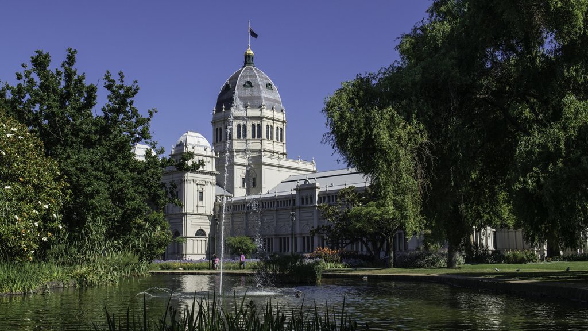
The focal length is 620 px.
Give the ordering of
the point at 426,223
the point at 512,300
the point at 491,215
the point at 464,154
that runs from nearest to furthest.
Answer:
the point at 512,300 < the point at 464,154 < the point at 426,223 < the point at 491,215

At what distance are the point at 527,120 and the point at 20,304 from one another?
16627mm

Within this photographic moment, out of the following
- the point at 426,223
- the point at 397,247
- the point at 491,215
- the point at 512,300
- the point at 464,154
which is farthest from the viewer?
the point at 397,247

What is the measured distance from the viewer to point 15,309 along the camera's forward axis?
15203 mm

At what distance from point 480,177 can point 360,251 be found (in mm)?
46605

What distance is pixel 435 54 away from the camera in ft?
73.6

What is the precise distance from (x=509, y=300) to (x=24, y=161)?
16.6 metres

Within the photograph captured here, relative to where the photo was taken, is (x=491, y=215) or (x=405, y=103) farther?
(x=491, y=215)

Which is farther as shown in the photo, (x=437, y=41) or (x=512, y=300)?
(x=437, y=41)

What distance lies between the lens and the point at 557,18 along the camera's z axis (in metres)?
18.7

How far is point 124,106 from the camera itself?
30.3m

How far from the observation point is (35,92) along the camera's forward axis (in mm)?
27922

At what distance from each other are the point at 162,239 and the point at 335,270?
1462 centimetres

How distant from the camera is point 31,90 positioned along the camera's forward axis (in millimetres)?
28016

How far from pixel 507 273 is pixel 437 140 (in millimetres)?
10270

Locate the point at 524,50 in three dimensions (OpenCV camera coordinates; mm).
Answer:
(7649, -3820, 20547)

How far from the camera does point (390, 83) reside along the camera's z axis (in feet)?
72.0

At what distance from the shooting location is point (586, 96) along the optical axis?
19797mm

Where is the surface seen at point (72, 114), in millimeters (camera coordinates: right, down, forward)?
(-10009, -2298, 28000)

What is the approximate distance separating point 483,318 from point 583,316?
203cm

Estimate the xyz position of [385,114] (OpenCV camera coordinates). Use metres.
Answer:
(3.04, -1.68, 20.53)

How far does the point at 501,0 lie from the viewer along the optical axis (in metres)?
18.9

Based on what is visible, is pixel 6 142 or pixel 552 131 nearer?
pixel 552 131
